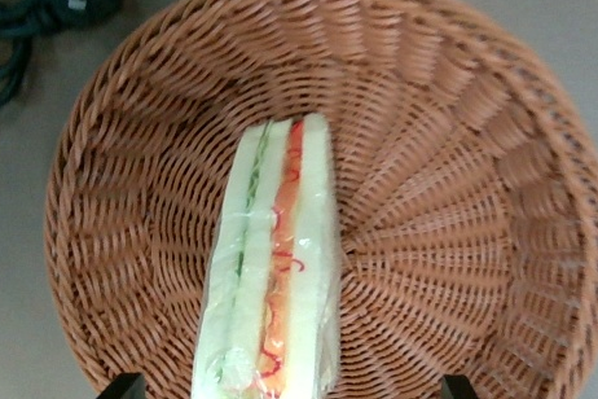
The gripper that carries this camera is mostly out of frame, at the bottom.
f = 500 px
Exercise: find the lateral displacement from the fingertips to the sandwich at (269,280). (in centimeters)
1.6 cm left
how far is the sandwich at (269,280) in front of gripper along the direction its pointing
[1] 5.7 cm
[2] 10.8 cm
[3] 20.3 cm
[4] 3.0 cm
[1]
